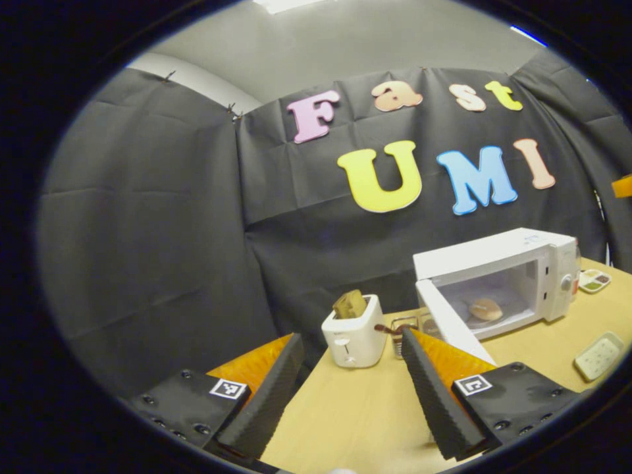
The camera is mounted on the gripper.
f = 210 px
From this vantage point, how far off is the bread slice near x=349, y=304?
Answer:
0.539m
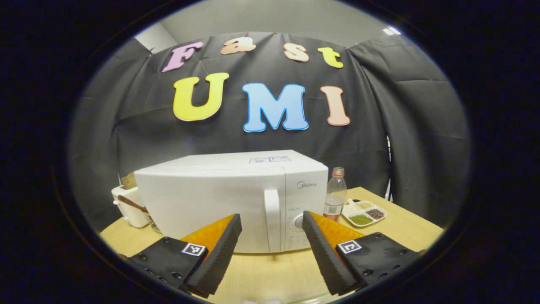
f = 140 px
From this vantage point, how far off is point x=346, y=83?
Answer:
0.741m
